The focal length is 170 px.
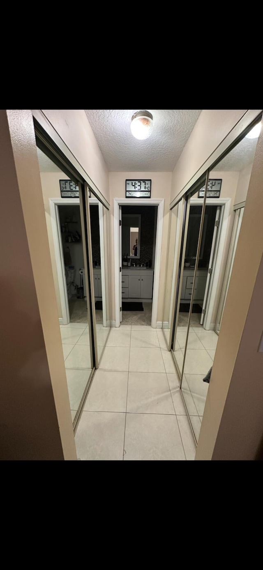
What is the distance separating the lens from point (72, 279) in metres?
2.90

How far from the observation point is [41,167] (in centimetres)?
151

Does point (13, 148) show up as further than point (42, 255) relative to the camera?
No

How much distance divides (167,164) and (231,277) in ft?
6.58

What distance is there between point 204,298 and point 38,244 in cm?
165

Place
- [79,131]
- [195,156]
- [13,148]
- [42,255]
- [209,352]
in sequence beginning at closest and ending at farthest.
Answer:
[13,148]
[42,255]
[79,131]
[195,156]
[209,352]

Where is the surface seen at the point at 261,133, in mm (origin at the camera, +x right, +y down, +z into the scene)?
(460, -537, 592)

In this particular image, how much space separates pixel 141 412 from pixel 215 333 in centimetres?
100

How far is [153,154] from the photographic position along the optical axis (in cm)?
186

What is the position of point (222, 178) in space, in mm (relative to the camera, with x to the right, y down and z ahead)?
(664, -777, 1216)

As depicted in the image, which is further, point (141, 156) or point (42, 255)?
point (141, 156)

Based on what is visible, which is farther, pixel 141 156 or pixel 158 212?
pixel 158 212

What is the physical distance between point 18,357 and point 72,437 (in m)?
0.73

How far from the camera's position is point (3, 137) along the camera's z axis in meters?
0.47

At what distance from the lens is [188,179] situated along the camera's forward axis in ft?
5.15

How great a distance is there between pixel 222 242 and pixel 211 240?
0.43 feet

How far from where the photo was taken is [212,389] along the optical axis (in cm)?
90

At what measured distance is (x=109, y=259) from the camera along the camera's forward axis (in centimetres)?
257

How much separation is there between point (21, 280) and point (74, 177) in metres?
1.08

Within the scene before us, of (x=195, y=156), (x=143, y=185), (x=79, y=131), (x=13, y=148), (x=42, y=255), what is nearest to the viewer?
(x=13, y=148)

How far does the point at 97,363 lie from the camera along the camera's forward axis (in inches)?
78.7

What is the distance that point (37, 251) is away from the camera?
61 cm

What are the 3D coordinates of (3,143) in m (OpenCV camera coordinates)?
(-0.36, -0.40, 0.48)
